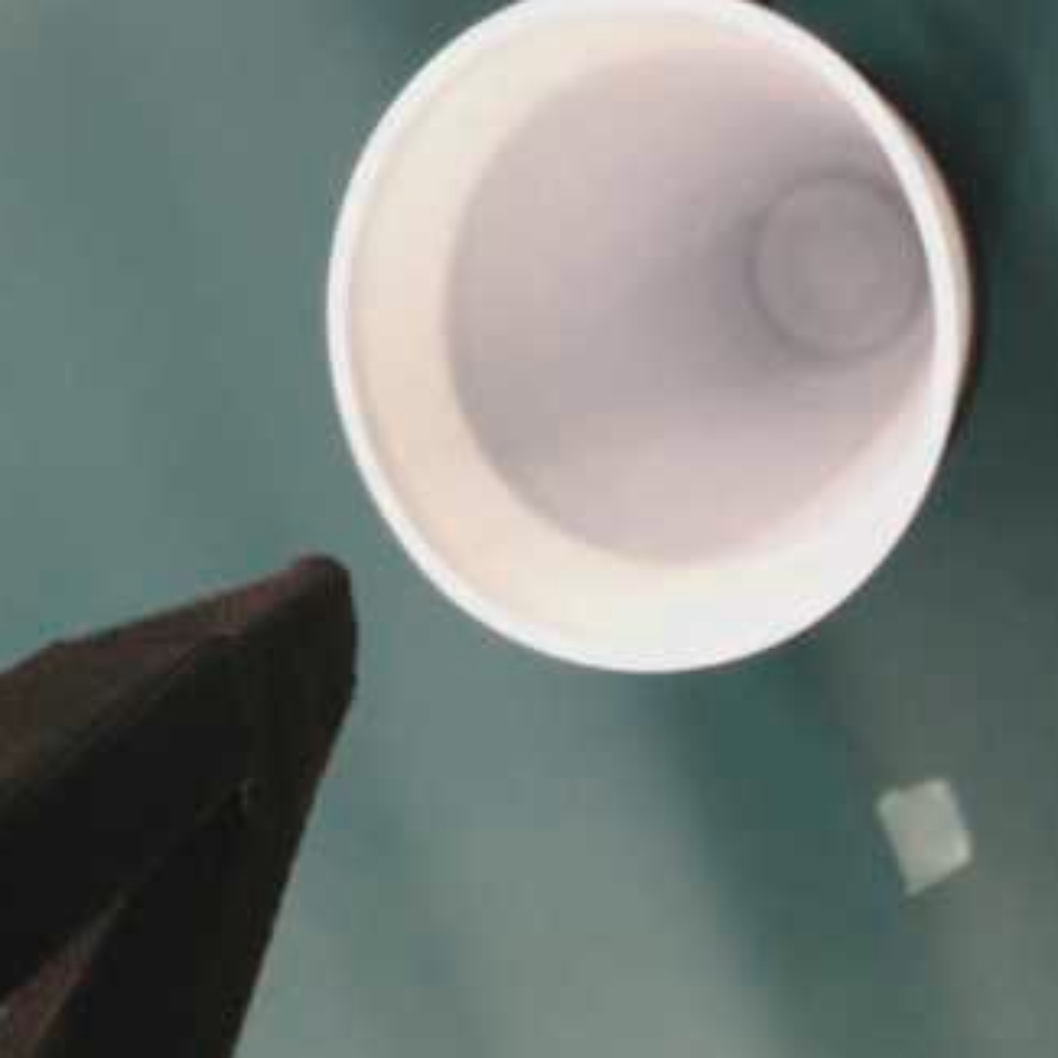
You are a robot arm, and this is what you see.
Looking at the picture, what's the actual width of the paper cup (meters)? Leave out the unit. 0.079
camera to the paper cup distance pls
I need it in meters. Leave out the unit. 0.299
